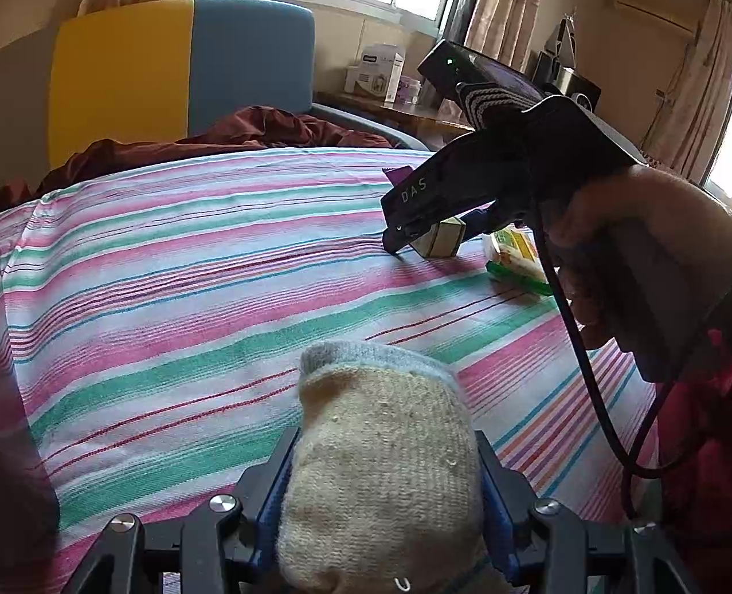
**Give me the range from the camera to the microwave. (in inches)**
Not in the image

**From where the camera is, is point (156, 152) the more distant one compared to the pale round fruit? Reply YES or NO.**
Not in frame

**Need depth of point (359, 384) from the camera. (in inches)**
3.9

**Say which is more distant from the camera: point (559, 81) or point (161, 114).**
point (559, 81)

